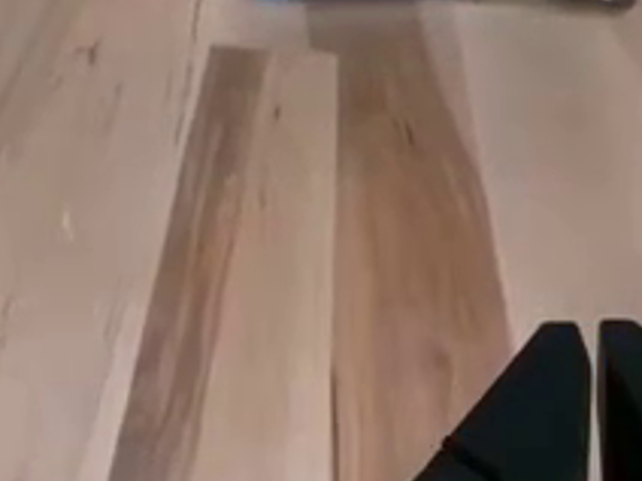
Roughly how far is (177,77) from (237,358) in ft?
0.42

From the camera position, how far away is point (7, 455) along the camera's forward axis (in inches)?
8.54

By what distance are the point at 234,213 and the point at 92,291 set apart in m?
0.04

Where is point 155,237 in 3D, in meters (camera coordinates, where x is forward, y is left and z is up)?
(0.271, 0.042, 0.001)

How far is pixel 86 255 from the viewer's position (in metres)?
0.27

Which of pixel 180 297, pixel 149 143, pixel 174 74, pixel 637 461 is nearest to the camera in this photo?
pixel 637 461

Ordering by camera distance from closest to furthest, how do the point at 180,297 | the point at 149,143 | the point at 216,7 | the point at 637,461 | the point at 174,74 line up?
1. the point at 637,461
2. the point at 180,297
3. the point at 149,143
4. the point at 174,74
5. the point at 216,7

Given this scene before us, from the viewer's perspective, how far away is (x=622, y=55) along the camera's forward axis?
35.9 centimetres

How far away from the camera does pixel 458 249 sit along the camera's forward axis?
0.27m

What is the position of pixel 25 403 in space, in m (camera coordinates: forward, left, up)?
(0.227, 0.062, -0.035)

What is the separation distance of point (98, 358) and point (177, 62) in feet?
0.44

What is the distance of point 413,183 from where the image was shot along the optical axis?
0.29m

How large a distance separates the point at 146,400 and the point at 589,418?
16.1 centimetres

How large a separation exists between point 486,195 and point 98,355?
118mm

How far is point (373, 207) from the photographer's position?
282 mm

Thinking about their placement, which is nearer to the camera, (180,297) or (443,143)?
(180,297)

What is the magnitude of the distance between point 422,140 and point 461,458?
242 millimetres

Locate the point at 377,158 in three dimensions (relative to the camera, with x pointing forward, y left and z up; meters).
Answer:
(0.301, -0.018, 0.025)

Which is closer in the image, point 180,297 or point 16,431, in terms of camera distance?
point 16,431

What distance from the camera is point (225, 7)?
372 millimetres

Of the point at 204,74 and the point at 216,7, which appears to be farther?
the point at 216,7

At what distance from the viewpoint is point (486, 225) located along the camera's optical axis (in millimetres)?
277

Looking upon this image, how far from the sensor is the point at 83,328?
24.5 centimetres
